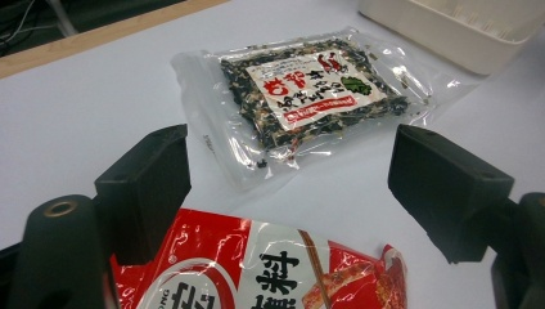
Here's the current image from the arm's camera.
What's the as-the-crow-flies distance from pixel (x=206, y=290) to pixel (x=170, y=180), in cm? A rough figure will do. I get 12 cm.
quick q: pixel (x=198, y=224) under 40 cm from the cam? Yes
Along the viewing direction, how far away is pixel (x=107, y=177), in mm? Looks like 70 mm.
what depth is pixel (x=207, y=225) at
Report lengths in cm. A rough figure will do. Somewhere near 20 cm.
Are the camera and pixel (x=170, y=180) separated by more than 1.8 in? Yes
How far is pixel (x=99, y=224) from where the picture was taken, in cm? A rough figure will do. Around 6 cm.
